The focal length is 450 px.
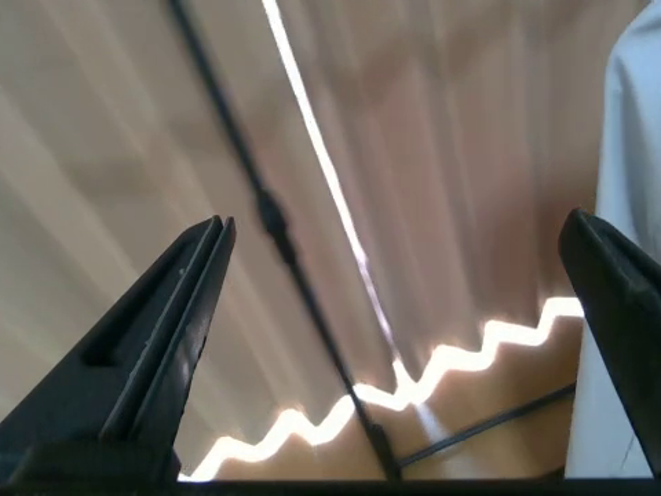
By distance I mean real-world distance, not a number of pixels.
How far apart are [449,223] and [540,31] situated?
354 mm

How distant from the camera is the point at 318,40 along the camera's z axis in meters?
0.613

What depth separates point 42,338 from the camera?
2.682ft

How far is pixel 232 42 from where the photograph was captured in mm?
597

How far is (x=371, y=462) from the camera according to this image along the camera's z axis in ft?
3.287

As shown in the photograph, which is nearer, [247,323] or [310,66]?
[310,66]

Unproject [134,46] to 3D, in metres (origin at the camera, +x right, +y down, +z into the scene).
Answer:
(-0.249, -0.257, 0.583)

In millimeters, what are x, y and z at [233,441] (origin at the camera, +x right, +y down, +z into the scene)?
(-226, 455, 1062)

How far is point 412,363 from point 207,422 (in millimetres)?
486

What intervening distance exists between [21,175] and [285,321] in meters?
0.489

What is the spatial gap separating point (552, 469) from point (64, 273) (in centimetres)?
102.4

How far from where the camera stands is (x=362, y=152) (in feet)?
2.357

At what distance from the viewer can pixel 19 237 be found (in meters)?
0.704

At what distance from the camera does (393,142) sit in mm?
719

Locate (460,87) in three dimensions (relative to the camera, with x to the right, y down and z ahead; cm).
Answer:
(20.5, -25.3, 68.8)

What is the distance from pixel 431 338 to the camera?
1027 mm

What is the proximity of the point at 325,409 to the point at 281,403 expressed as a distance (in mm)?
115

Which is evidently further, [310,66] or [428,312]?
[428,312]

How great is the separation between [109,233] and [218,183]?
191 mm

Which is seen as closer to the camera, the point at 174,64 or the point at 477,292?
the point at 174,64

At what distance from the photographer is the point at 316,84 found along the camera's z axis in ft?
2.117
